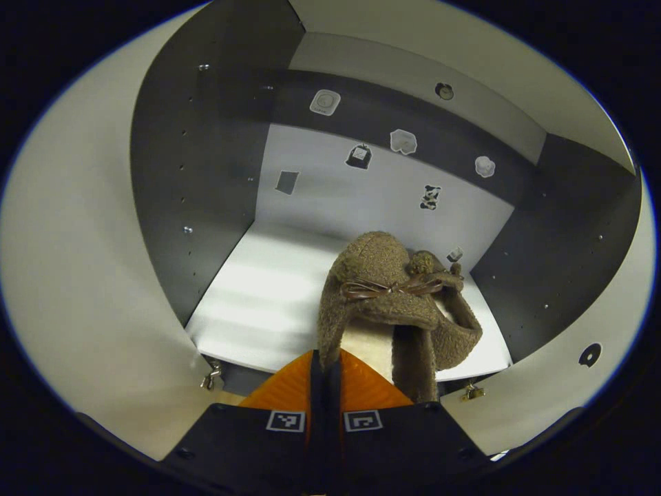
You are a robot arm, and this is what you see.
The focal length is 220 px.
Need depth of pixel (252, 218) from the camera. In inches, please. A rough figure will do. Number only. 16
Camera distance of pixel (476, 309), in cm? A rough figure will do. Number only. 38
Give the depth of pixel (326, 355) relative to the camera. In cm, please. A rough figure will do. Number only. 12
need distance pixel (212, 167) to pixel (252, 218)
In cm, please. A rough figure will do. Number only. 22
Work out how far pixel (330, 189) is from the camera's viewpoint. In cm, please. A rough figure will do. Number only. 39
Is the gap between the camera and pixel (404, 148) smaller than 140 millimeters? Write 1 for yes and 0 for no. 0
